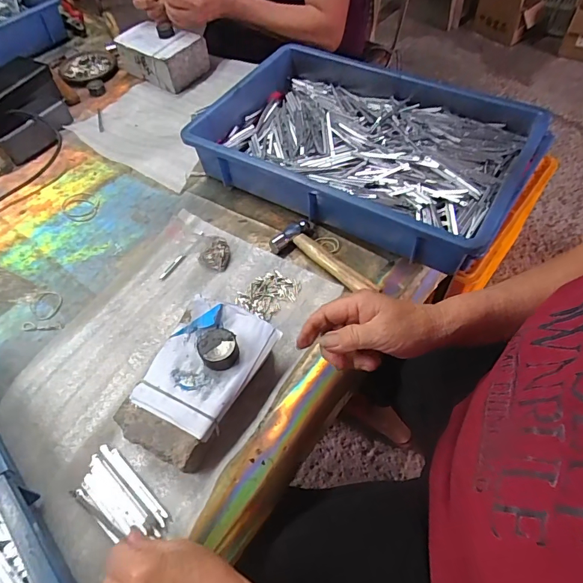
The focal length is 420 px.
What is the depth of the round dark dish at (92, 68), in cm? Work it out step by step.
Endpoints: (59, 74), (117, 61)
Actual size ~ 12.2 cm
Apparent size = sqrt((117 - 59)**2 + (74 - 61)**2) = 59 px
Distance = focal length * actual size / apparent size = 420 * 12.2 / 59 = 86.8 cm
